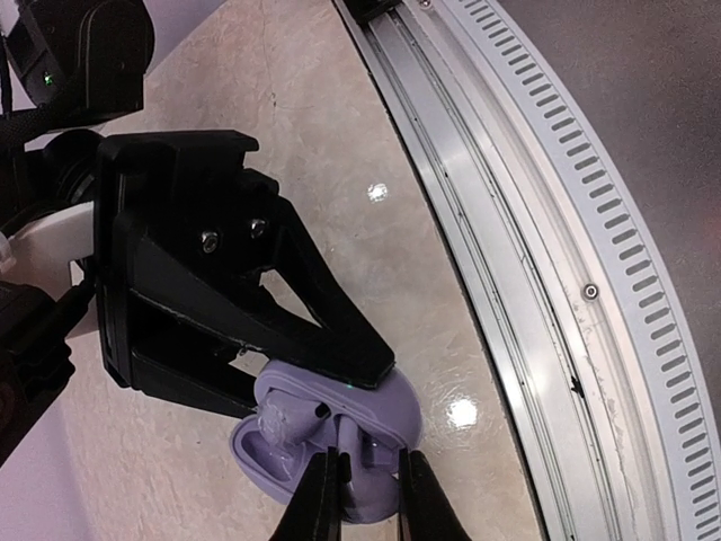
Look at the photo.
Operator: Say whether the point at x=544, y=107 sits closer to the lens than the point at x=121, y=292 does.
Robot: No
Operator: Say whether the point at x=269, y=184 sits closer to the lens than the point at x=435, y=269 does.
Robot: Yes
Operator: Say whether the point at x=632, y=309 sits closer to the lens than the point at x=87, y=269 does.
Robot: No
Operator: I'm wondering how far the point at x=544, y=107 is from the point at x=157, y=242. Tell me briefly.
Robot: It comes to 260 millimeters.
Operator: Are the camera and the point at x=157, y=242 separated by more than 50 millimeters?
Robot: Yes
